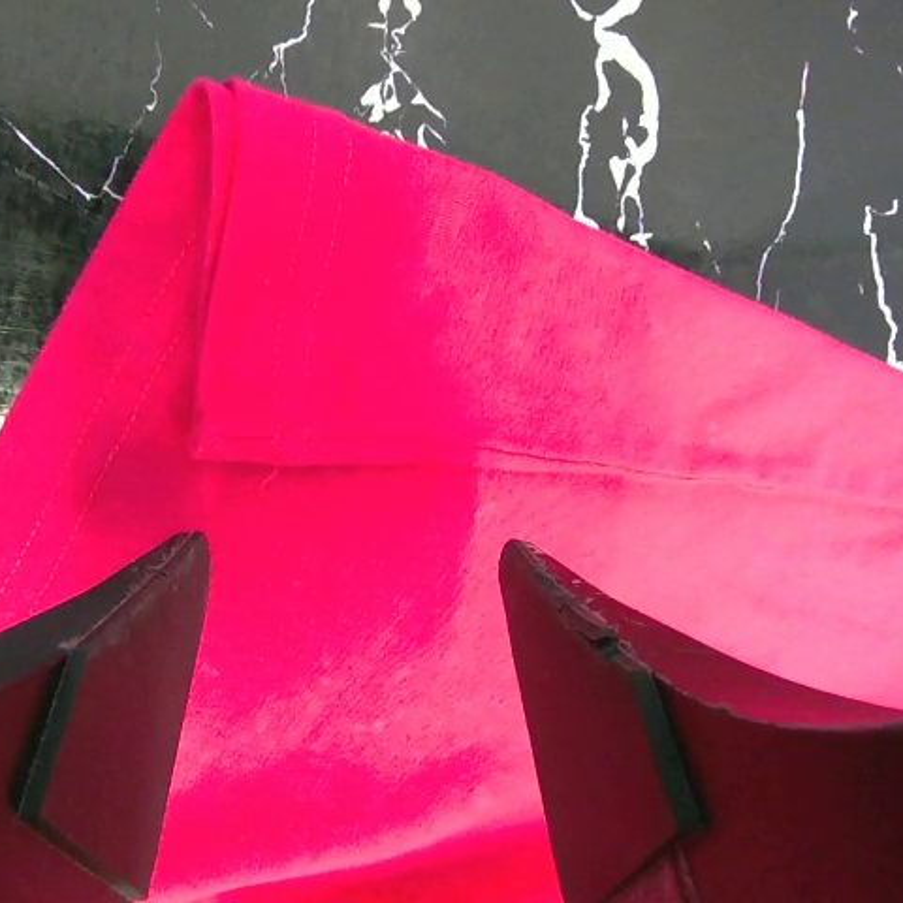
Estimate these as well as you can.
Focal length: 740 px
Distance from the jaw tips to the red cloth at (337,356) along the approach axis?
around 2.9 cm
